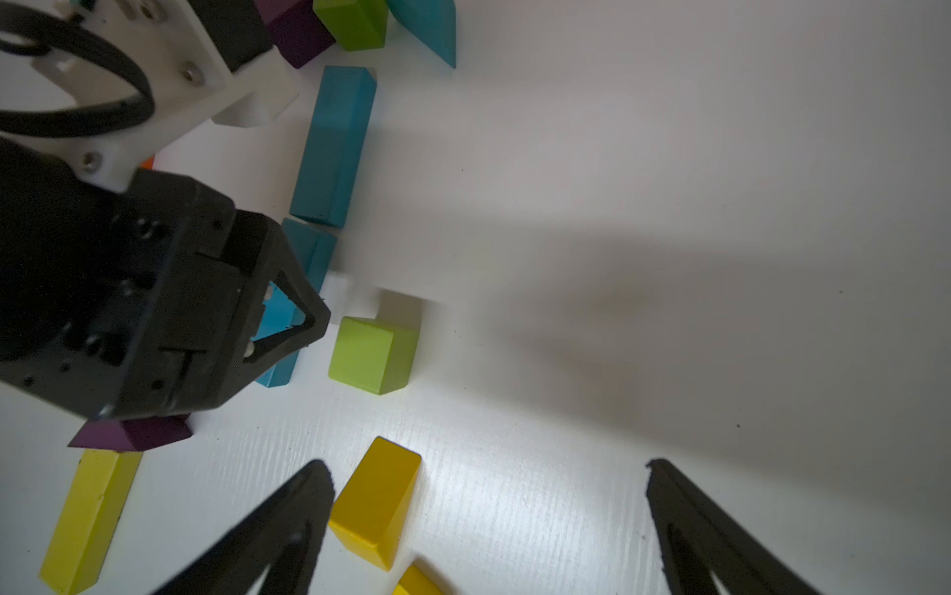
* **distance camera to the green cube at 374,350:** 0.164 m.
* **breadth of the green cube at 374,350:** 0.040 m.
